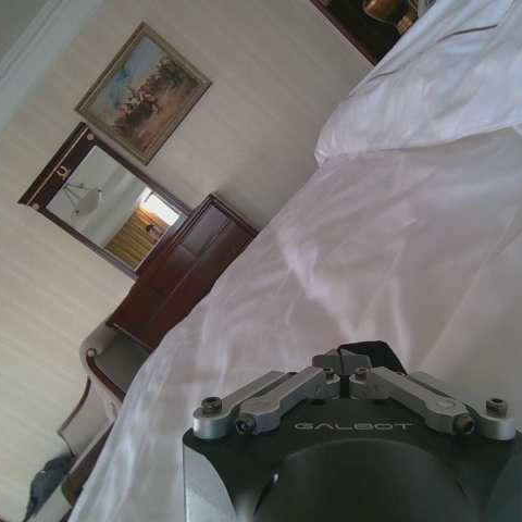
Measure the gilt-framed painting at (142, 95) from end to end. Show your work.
Actual size ~ 79.5 cm
Edge pixels: (110, 136), (177, 52)
Size in the image = sqrt((177 - 110)**2 + (136 - 52)**2) = 107 px
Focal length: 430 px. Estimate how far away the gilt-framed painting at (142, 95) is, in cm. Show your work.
Distance = focal length * actual size / size in the image = 430 * 79.5 / 107 = 319.5 cm
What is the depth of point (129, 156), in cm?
319.6
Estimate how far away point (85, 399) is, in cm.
339.5
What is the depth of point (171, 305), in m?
3.000
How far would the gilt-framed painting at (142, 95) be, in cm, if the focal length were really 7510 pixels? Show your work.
Distance = focal length * actual size / size in the image = 7510 * 79.5 / 107 = 5579.9 cm
